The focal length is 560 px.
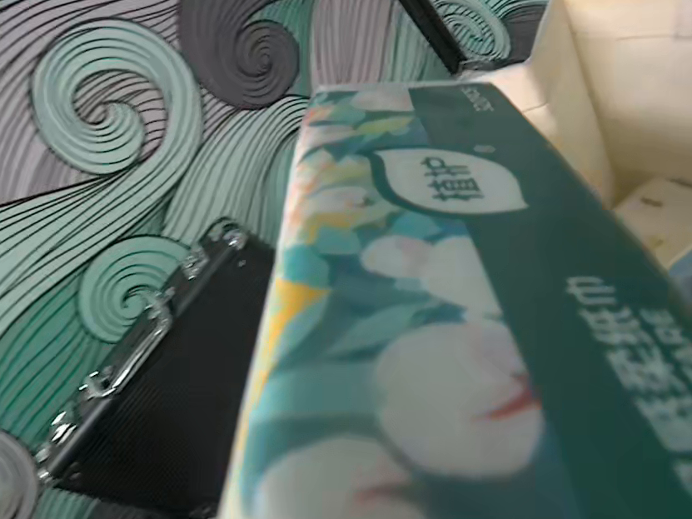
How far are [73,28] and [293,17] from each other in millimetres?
256

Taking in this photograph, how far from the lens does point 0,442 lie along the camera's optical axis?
71.4cm

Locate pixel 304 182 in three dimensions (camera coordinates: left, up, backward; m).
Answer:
(0.007, 0.014, -0.113)

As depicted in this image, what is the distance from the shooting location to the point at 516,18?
72.7 centimetres

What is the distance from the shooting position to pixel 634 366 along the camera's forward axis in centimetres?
6.3

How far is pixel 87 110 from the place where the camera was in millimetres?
671

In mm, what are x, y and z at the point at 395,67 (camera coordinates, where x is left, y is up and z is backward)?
(-83, 277, -855)

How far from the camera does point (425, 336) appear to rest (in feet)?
0.232

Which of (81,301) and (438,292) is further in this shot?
(81,301)

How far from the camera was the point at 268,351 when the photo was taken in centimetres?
7.4

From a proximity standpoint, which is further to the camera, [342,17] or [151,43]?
[342,17]

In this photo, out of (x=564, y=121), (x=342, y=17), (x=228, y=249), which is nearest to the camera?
(x=564, y=121)

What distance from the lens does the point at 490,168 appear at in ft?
0.375

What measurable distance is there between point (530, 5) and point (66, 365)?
703 millimetres

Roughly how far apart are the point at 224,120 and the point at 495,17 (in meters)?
0.392

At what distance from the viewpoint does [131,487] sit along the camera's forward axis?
2.171 feet

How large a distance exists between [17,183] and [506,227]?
67.4cm

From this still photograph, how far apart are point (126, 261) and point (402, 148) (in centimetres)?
66.5

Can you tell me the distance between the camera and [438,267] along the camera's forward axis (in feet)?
0.274

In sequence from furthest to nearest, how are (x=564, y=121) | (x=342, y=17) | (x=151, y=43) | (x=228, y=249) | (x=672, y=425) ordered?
(x=342, y=17) → (x=151, y=43) → (x=228, y=249) → (x=564, y=121) → (x=672, y=425)

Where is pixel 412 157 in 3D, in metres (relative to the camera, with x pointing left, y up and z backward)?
(-0.016, 0.021, -0.121)

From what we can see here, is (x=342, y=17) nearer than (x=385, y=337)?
No

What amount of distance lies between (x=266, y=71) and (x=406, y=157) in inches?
26.80
